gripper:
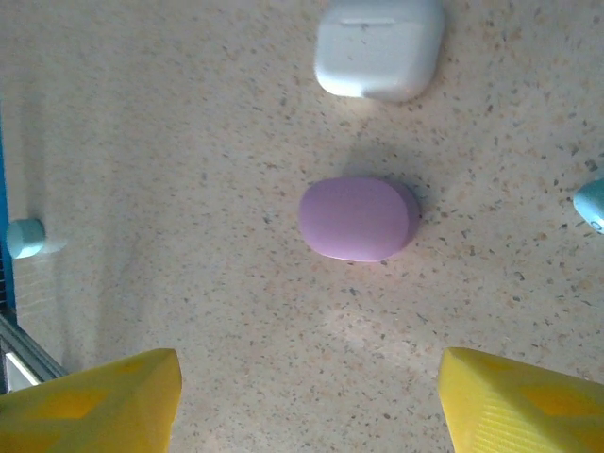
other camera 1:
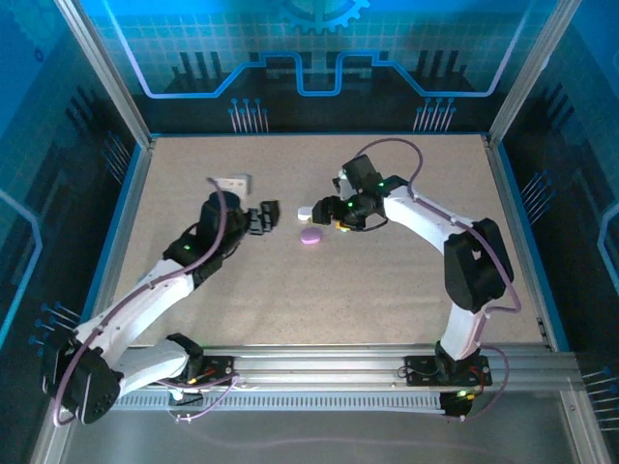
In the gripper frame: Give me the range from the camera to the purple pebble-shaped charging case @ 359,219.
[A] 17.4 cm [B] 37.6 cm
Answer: A
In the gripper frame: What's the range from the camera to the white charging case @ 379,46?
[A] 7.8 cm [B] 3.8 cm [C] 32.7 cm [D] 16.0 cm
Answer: D
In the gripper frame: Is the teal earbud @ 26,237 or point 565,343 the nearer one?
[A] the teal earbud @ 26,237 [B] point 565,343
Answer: B
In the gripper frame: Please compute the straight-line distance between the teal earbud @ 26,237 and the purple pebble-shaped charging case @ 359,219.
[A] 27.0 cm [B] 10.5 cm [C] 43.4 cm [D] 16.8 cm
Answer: C
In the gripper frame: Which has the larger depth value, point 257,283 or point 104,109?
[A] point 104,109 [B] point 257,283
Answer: A
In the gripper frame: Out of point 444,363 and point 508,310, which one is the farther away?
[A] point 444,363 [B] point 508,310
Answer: B
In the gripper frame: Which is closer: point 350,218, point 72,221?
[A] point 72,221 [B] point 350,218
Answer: B
